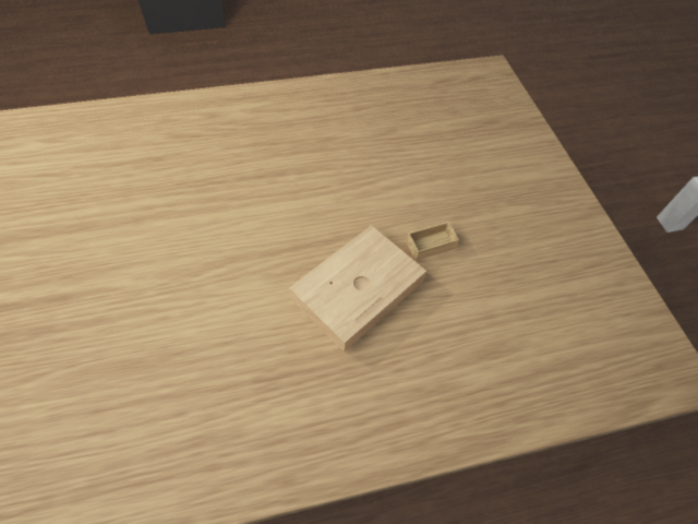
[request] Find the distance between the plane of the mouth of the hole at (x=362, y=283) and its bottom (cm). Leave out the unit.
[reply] 0.9
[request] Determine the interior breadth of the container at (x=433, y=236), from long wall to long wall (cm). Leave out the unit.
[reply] 4.3
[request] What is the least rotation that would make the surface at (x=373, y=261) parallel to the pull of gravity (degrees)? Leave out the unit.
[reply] 90
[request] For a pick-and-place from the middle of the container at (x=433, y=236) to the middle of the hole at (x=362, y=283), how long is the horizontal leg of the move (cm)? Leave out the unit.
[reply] 17.7
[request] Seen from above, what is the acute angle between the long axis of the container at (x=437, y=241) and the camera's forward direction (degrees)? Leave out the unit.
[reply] 66
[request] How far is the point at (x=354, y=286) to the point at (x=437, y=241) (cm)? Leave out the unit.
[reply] 20.6
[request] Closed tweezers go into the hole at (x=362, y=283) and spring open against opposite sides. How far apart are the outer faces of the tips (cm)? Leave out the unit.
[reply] 3.1
